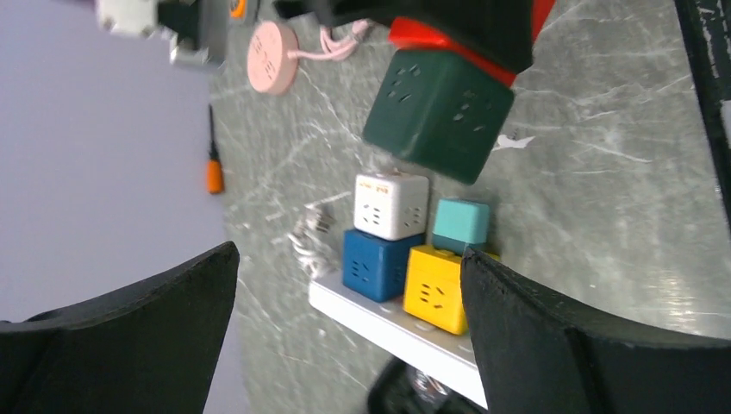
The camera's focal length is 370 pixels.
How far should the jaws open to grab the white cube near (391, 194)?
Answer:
about 2.9 inches
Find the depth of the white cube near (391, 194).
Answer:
about 13.6 inches
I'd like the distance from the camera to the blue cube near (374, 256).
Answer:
about 13.9 inches
